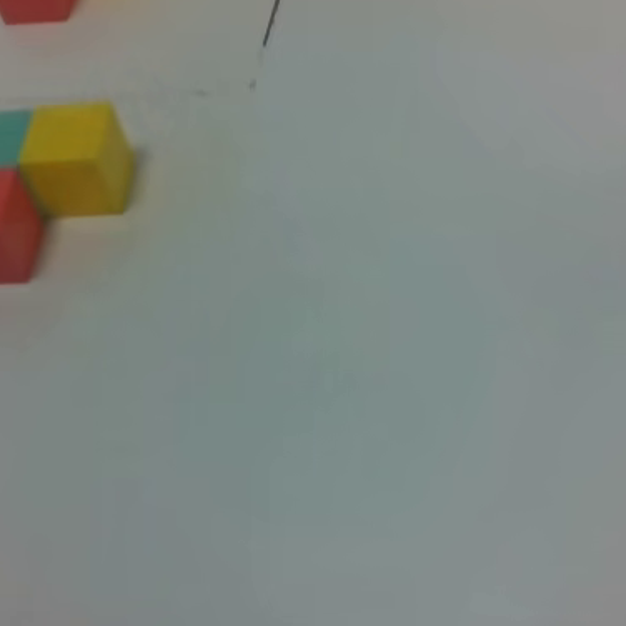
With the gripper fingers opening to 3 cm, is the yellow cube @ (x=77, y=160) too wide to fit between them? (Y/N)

Y.

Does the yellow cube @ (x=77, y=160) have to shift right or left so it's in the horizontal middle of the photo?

Right.

